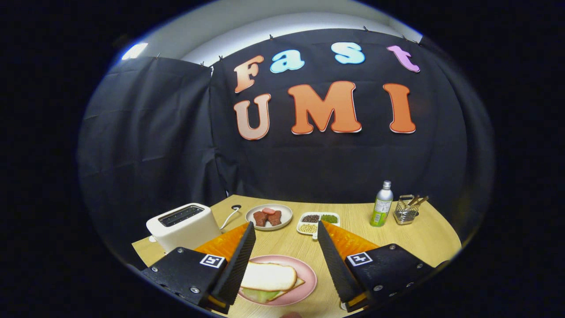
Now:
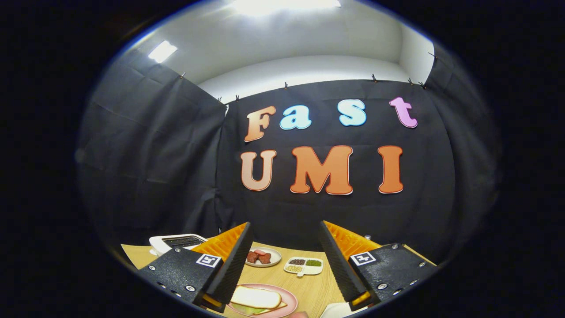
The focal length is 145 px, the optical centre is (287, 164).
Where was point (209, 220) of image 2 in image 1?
[214, 183]
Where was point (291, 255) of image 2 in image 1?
[304, 210]
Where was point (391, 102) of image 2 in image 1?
[388, 48]
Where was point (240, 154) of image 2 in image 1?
[233, 106]
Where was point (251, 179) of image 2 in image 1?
[249, 128]
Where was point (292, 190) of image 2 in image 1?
[294, 132]
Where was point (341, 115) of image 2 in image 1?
[337, 54]
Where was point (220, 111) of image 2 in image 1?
[205, 74]
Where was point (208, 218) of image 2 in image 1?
[213, 181]
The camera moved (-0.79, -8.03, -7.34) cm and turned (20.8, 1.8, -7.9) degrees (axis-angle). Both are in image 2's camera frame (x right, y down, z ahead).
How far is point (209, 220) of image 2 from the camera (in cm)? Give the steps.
In image 1: (214, 183)
Lens distortion: too large to triangulate
Estimated depth ~ 102.3 cm
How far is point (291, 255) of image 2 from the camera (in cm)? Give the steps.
In image 1: (304, 210)
Lens distortion: too large to triangulate
Estimated depth ~ 63.5 cm
